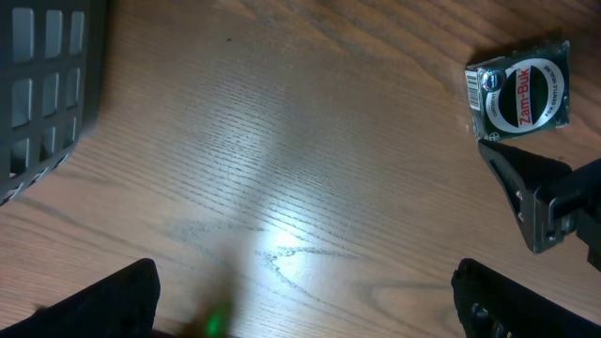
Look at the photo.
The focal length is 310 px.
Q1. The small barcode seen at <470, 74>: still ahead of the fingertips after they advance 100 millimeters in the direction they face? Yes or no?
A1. Yes

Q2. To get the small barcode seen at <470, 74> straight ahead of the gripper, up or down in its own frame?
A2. Up

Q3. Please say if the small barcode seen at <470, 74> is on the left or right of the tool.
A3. Right

